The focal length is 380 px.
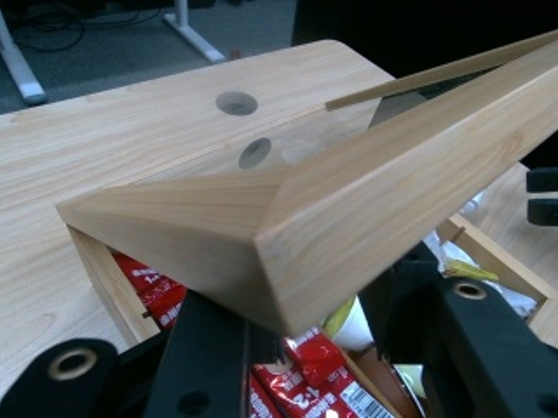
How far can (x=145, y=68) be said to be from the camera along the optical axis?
1.670 metres

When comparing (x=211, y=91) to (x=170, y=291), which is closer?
(x=170, y=291)

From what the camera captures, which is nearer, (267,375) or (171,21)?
(267,375)

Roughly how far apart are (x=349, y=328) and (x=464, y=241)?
10.9cm

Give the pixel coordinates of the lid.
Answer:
(401,166)

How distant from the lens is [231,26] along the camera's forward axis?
2066 millimetres

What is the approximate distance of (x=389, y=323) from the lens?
0.079 metres

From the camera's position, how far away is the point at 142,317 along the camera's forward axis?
0.639 feet

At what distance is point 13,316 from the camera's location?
0.841 feet

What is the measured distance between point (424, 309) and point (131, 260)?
0.199 m

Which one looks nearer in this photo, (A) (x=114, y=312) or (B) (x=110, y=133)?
(A) (x=114, y=312)

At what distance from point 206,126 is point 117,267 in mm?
242

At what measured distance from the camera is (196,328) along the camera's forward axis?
0.066 metres

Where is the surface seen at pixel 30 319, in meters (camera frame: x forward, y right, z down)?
(0.257, -0.169, 0.075)

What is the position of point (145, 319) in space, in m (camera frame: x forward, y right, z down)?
(0.195, -0.069, 0.057)

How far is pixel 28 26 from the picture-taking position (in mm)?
1742

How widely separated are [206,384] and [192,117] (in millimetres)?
403

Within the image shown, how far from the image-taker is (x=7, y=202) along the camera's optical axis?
0.314 meters
